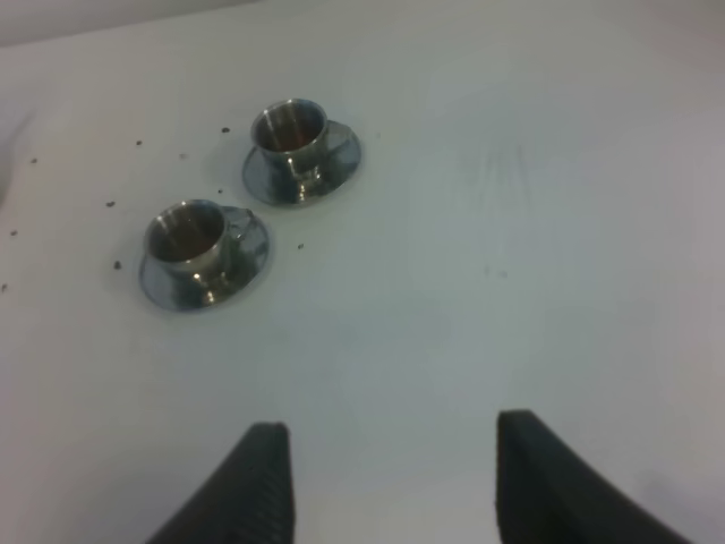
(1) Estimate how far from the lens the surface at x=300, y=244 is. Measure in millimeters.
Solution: 511 millimeters
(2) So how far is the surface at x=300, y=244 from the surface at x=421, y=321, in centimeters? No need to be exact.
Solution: 12 centimeters
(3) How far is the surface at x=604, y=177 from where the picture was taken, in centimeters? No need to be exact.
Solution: 50 centimeters
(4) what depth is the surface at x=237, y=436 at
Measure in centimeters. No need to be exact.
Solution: 42 centimeters
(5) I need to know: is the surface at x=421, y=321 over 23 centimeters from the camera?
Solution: yes
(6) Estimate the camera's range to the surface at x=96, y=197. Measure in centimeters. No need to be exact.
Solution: 59 centimeters
